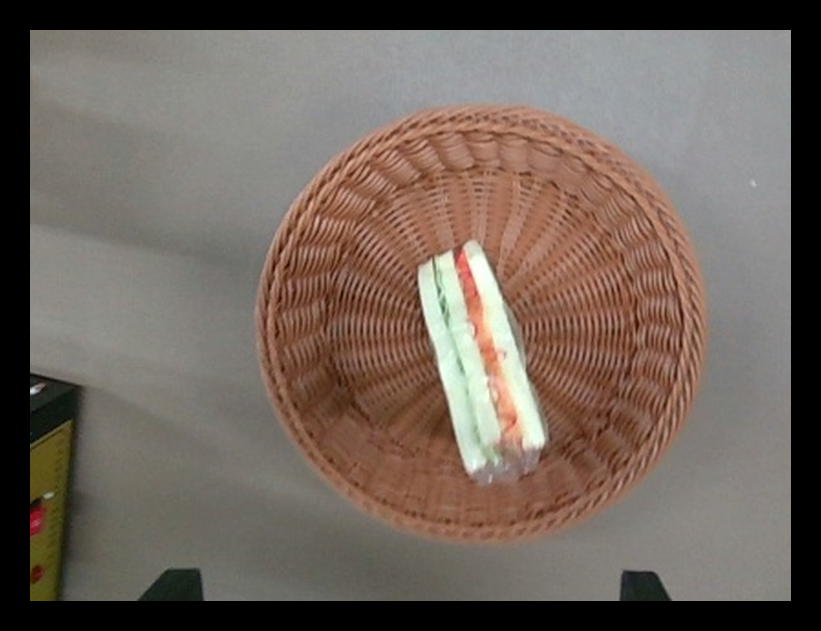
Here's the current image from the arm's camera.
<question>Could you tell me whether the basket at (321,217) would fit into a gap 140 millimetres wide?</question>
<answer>No.</answer>
